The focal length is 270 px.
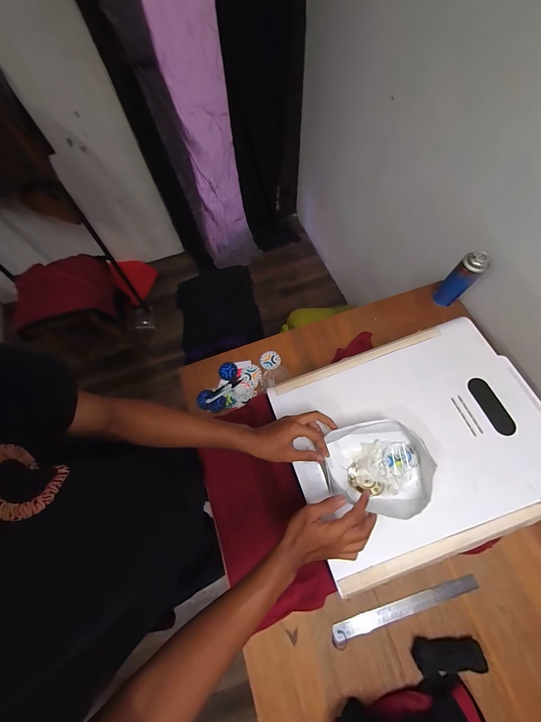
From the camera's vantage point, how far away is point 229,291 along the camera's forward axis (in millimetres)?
1144

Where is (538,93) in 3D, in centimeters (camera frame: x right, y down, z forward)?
(112.9, -112.5, 112.5)

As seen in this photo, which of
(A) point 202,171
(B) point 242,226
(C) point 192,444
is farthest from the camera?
(B) point 242,226

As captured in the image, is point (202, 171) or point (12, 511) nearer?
point (12, 511)

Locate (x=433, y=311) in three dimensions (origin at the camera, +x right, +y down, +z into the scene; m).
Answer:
(0.514, -0.157, 0.844)

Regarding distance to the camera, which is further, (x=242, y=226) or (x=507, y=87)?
(x=242, y=226)

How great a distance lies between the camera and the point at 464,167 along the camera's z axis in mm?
1370

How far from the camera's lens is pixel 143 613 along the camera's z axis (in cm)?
36.6

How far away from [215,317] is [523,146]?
1659 millimetres

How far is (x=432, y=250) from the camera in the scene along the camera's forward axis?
5.637ft

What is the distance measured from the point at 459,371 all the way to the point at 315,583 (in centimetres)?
53.5

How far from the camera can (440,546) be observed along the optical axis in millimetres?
471

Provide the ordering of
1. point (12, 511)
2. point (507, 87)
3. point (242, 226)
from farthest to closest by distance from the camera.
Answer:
point (242, 226) > point (507, 87) > point (12, 511)

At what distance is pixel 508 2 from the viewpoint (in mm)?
957

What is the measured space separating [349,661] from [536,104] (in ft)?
6.772

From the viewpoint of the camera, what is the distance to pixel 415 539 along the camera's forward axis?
1.570 feet

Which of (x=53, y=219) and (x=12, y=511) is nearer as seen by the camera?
(x=12, y=511)

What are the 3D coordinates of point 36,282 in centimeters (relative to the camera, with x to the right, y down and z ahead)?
(-120.9, -40.7, 138.3)

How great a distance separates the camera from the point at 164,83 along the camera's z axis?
1.035m

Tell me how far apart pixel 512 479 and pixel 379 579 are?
1.012 feet

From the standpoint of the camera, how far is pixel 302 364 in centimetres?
80.5

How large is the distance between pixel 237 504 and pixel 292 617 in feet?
0.835

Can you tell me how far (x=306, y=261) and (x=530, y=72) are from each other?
1278mm
